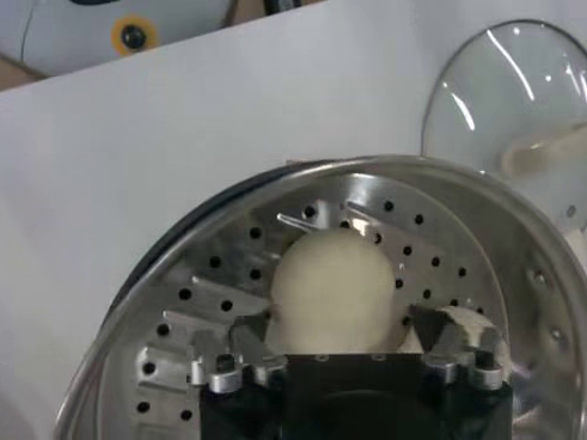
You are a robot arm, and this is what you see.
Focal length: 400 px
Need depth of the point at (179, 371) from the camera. About 23.1 cm.
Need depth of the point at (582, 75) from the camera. About 46.5 cm.
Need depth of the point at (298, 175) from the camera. About 16.9 cm.
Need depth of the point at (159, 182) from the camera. About 36.2 cm.
